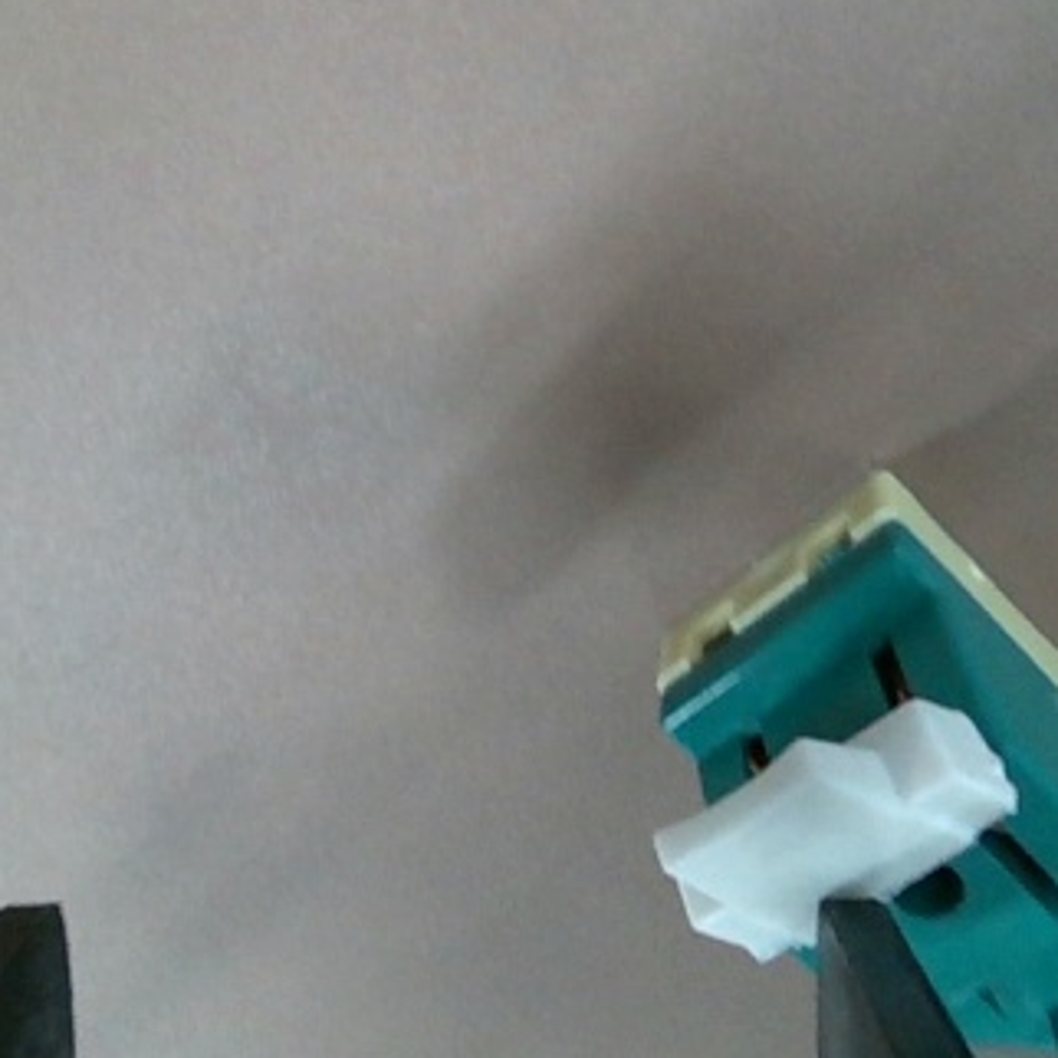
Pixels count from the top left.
Question: Depth reading at the object at (836, 829)? I need it in metres. Tell me briefly.
Answer: About 0.143 m.

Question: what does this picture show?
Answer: a close view of a plain greyish surface with a teal and cream plastic object that has a white piece on it, in the lower right, and dark gripper tips at the bottom edge.

Question: How long is the object at (836, 829) in actual size? I need it in metres. Answer in a sentence.
Answer: I'd put the object at (836, 829) at 0.041 m.

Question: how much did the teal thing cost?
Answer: can't tell from a photo

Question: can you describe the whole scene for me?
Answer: most of the view is a plain grey-beige surface with soft, blurry shadows across it. in the lower right there's a teal plastic object with a cream edge, dark slots and a chunky white piece on top, partly cut off by the frame. two dark gripper fingers poke in from the bottom, and the right one overlaps the object in view.

